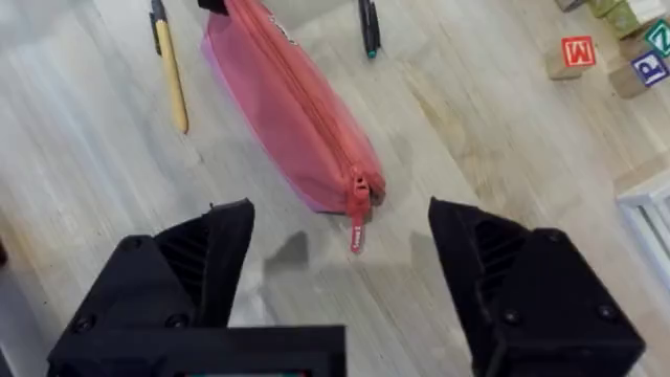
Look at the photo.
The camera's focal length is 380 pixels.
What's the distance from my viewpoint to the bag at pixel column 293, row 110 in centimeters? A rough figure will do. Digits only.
29
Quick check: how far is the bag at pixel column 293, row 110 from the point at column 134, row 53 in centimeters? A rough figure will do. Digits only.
21
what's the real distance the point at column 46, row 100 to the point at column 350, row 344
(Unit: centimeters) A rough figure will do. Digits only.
38
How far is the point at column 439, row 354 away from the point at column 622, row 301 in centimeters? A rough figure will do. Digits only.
18
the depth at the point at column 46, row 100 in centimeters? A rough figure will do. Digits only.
38
